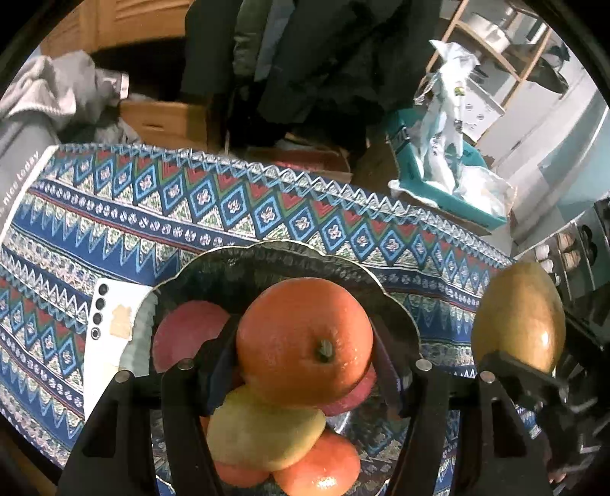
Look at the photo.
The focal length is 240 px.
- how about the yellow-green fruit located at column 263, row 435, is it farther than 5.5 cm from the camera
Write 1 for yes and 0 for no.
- 1
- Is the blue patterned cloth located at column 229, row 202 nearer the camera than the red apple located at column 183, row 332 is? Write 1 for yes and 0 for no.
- 0
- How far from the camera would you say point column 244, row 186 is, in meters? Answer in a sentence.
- From the viewpoint of this photo, point column 244, row 186 is 0.232 m away.
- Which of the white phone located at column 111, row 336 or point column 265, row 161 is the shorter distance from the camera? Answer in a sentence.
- Depth-wise, of the white phone located at column 111, row 336 and point column 265, row 161, the nearer is the white phone located at column 111, row 336.
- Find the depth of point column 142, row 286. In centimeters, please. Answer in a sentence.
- Point column 142, row 286 sits 18.2 cm from the camera.
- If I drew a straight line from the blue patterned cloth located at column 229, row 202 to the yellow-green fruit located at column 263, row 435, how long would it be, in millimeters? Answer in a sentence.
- A string stretched from the blue patterned cloth located at column 229, row 202 to the yellow-green fruit located at column 263, row 435 would measure 206 mm.
